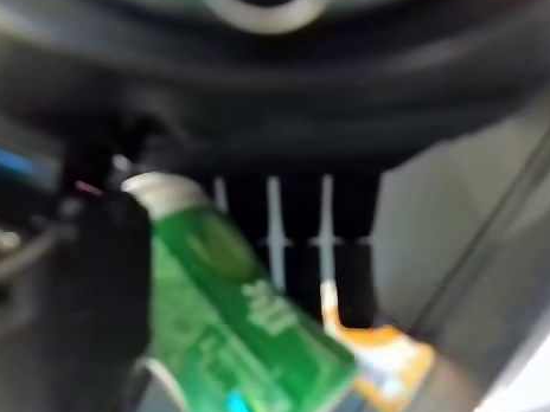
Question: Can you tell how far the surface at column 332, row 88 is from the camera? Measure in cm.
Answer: 5.3 centimetres

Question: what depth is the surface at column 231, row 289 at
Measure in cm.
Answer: 11.3 centimetres

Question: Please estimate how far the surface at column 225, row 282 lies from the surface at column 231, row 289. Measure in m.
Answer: 0.003 metres

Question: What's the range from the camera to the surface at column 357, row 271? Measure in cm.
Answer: 13.5 centimetres

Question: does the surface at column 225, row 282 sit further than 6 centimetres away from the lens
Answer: Yes

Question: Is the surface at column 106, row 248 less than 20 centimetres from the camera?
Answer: Yes

